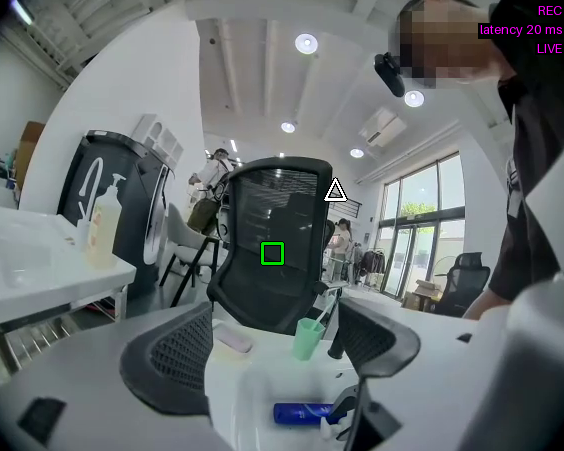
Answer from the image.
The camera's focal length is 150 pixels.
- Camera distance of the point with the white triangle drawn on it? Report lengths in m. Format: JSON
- {"value_m": 6.2}
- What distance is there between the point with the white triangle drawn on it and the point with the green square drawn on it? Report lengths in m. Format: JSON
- {"value_m": 6.3}
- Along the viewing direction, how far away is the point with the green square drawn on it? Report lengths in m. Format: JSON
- {"value_m": 0.5}
